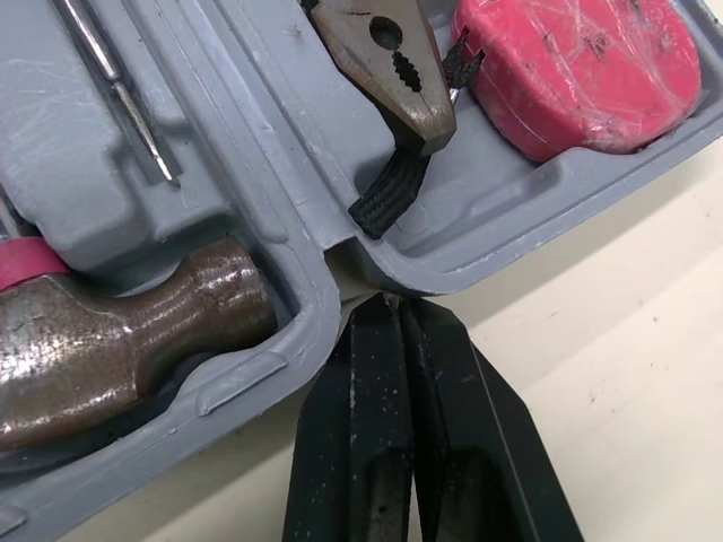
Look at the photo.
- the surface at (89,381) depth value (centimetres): 7.3
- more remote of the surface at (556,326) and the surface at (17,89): surface at (556,326)
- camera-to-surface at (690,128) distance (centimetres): 10.7
